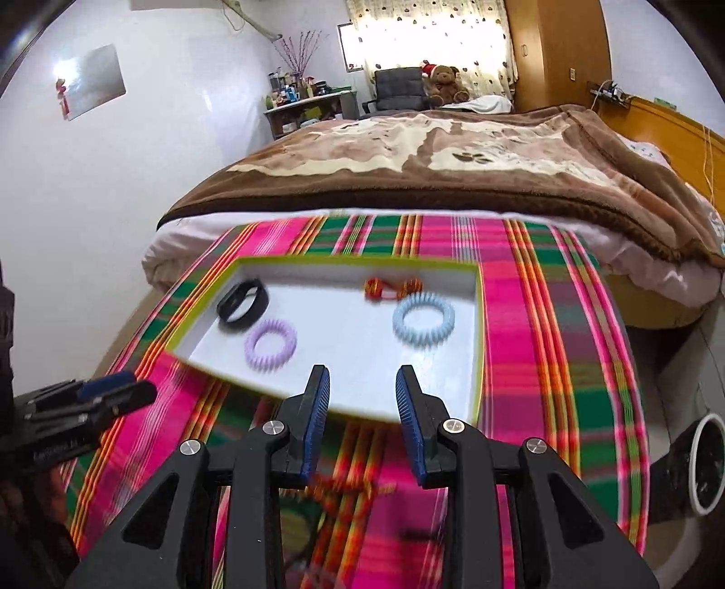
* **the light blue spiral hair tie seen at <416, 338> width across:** 2.1 inches
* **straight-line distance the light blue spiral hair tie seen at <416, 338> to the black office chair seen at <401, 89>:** 96.5 inches
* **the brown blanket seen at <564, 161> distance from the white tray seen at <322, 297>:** 39.0 inches
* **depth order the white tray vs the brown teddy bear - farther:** the brown teddy bear
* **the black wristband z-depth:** 11.5 inches
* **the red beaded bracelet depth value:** 10.5 inches
